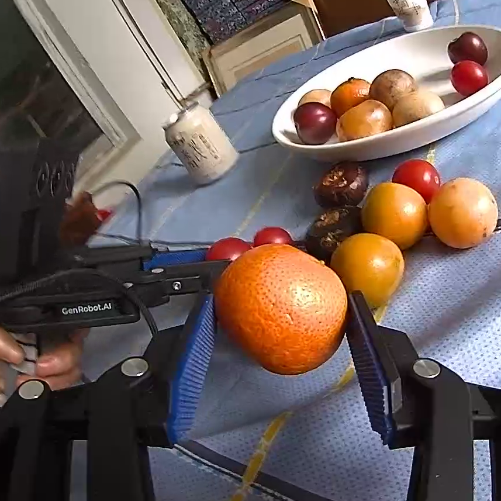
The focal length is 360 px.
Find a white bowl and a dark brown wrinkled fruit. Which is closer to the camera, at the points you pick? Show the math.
White bowl: at (420, 54), depth ≈ 38.1 cm
Dark brown wrinkled fruit: at (342, 186), depth ≈ 24.7 cm
Compare the depths: 24.7 < 38.1
Answer: dark brown wrinkled fruit
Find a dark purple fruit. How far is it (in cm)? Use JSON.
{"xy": [469, 45], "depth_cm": 27.9}
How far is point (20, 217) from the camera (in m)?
0.156
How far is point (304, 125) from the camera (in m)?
0.321
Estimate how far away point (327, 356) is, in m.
0.103
